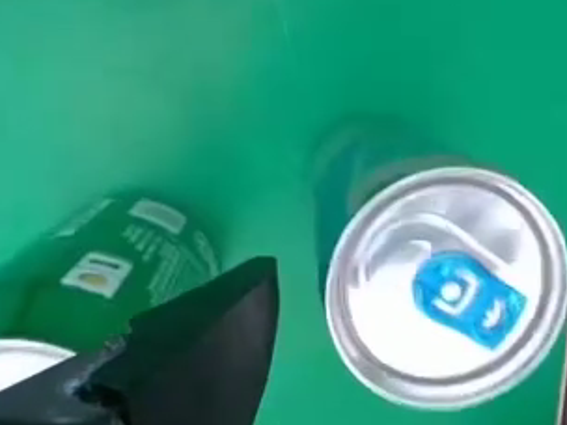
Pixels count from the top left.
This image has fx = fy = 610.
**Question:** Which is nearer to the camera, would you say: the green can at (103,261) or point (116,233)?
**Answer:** green can at (103,261)

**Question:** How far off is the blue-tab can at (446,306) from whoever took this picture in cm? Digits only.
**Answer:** 11.1

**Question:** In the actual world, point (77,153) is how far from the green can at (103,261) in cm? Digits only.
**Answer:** 9.3

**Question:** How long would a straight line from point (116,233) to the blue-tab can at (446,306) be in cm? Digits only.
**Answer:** 11.1

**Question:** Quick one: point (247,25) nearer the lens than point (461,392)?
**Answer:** no

